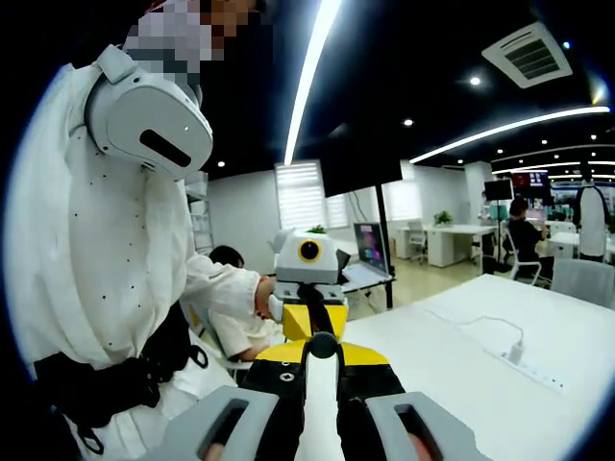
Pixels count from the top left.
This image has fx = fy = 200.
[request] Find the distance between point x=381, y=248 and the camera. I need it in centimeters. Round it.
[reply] 86 centimeters
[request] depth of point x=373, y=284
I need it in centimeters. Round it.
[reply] 83 centimeters
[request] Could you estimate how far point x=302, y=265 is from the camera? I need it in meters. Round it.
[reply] 0.25 meters
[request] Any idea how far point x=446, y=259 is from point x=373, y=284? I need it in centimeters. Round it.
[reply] 357 centimeters
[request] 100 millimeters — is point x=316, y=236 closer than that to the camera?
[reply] no
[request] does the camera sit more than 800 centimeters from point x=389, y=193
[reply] no
